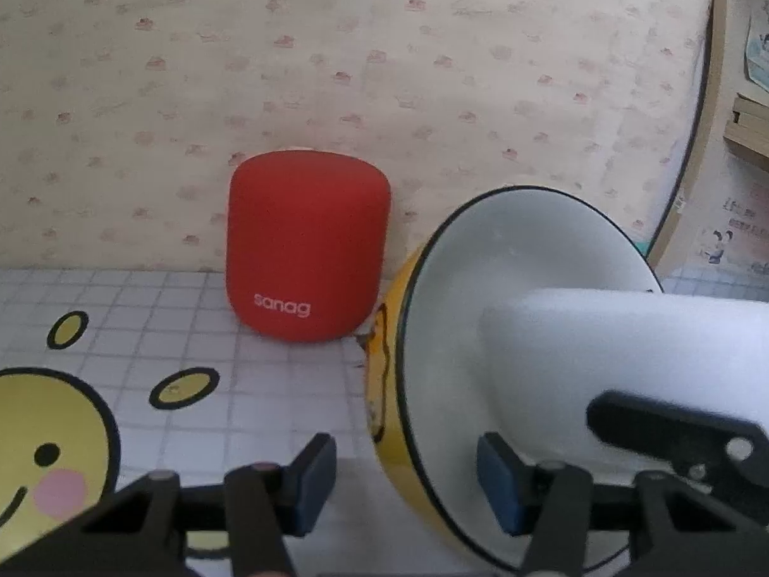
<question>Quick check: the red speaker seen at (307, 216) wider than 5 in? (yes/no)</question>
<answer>no</answer>
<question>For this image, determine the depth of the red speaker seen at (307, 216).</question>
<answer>7.3 in, roughly.</answer>
